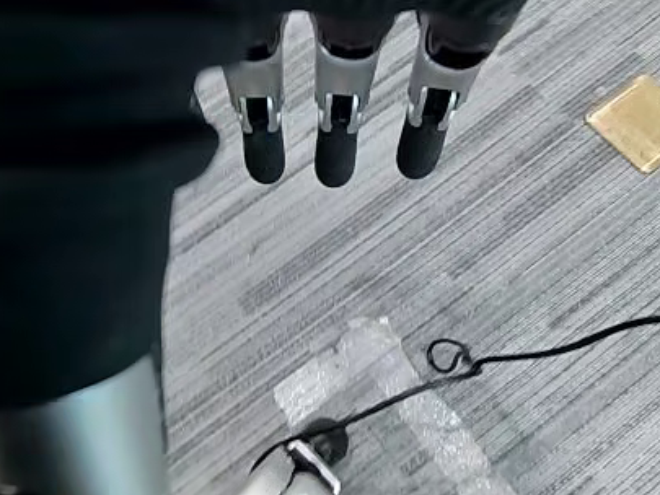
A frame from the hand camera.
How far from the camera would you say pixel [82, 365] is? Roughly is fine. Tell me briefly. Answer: 11cm from the camera.
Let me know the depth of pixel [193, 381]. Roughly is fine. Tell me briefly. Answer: Around 68cm.
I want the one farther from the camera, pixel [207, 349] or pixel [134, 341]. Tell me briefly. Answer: Pixel [207, 349] is deeper.
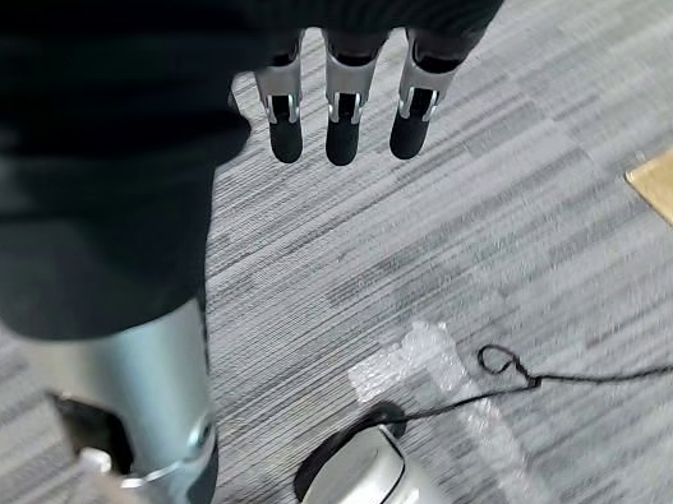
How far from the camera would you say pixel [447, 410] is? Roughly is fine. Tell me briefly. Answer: 65cm from the camera.
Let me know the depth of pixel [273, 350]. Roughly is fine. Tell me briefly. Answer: Around 70cm.
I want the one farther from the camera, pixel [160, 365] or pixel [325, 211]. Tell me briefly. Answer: Pixel [325, 211] is deeper.
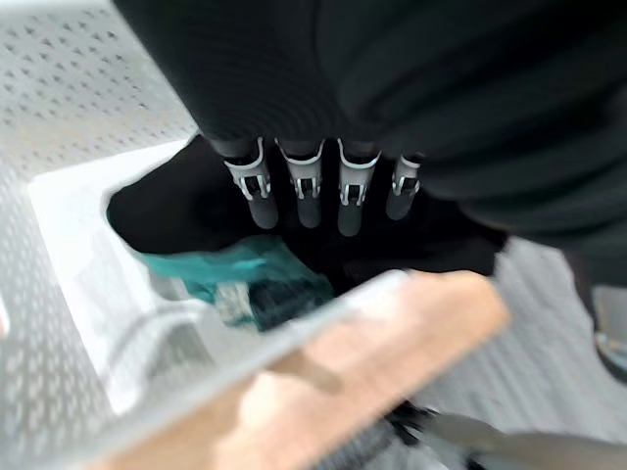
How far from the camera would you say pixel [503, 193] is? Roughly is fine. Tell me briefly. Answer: 7cm from the camera.
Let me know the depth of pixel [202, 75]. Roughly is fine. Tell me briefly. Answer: Around 7cm.
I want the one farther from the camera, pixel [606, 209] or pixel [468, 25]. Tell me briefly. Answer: Pixel [606, 209] is deeper.
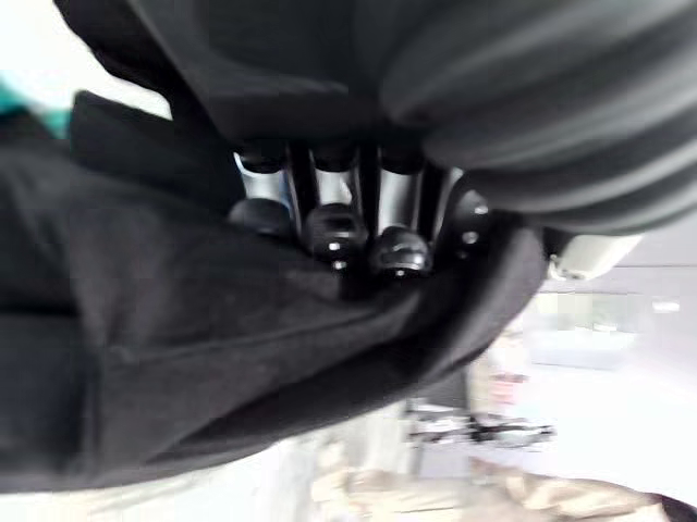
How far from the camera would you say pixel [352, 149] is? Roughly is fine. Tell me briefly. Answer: 8cm from the camera.
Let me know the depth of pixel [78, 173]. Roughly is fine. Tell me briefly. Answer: Around 8cm.
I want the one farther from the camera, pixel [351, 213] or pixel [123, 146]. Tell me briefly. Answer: Pixel [123, 146] is deeper.
